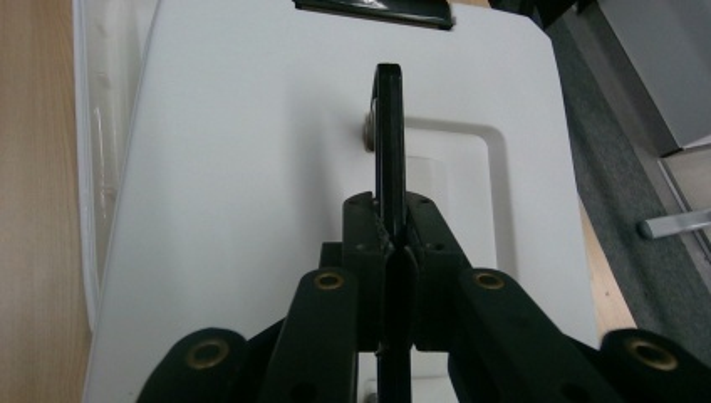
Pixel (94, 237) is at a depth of 10.7 inches.
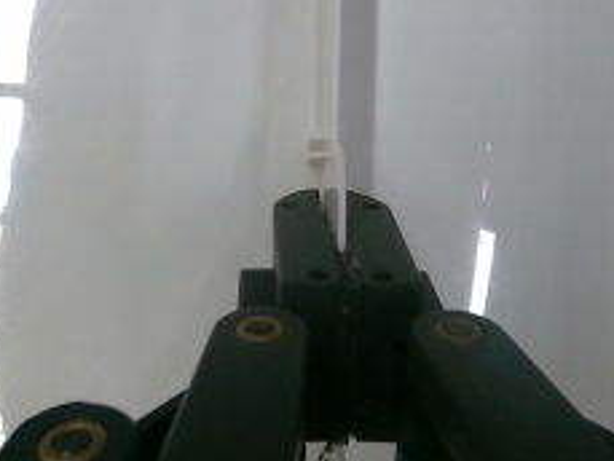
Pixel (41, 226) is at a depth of 6.9 inches.
